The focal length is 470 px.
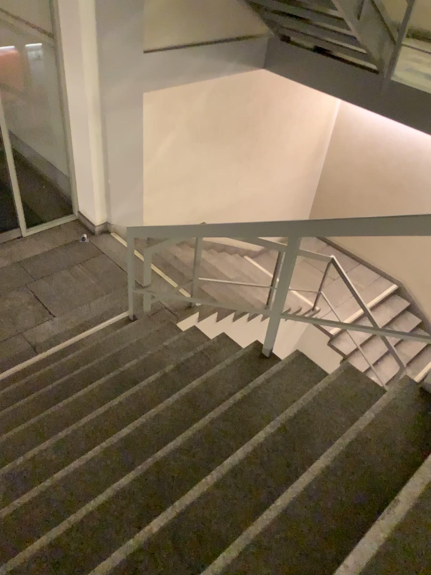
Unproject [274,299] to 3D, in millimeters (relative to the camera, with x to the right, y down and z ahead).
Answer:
(311, 91, 2490)

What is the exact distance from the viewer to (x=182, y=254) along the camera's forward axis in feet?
14.5

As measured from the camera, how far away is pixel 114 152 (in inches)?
191

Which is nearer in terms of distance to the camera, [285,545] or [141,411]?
[285,545]

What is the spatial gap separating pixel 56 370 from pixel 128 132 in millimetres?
2514

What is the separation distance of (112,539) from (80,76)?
3.86 metres

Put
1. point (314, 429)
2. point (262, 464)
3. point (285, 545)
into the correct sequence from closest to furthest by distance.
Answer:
point (285, 545) < point (262, 464) < point (314, 429)

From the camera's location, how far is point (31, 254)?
16.4ft

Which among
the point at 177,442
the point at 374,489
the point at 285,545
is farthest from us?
the point at 177,442

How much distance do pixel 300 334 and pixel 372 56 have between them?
3.05m

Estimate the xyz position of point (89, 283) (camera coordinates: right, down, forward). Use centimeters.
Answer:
(-122, 2, 464)

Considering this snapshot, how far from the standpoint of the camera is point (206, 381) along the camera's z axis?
2.73 metres

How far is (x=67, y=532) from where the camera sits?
1852 mm

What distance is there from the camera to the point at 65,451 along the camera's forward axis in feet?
7.91

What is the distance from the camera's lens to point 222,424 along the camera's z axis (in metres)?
2.31

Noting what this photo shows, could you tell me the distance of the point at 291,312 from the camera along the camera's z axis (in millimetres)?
2578

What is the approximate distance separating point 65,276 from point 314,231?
3.13 meters

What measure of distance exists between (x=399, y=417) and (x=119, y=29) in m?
3.84

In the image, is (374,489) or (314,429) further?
(314,429)

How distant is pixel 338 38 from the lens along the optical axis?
425 centimetres

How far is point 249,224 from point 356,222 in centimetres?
65

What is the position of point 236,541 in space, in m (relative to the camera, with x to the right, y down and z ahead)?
(0.07, 0.86, 1.58)

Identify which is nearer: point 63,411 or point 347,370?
point 347,370
